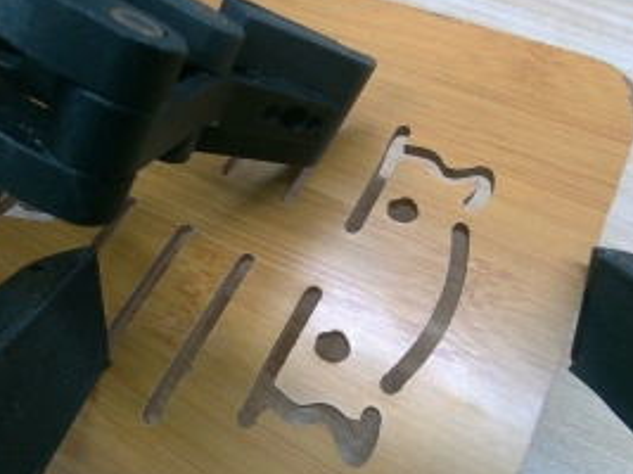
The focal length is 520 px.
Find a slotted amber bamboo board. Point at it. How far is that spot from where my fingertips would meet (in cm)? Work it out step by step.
Where the fingertips would meet: pixel (333, 264), depth ≈ 11.2 cm
Slotted amber bamboo board: pixel (515, 107), depth ≈ 9.9 cm
Ahead = object depth − fingertip depth = 9.9 − 11.2 = -1.3 cm
Right of the fingertips ≈ 3.4 cm
Down from the fingertips ≈ -3.1 cm
Straight-line distance = √(ahead² + right² + down²) = √((-1.3)² + 3.4² + (-3.1)²) = 4.8 cm
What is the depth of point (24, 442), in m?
0.06
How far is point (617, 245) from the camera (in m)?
0.16
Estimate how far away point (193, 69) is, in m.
0.07
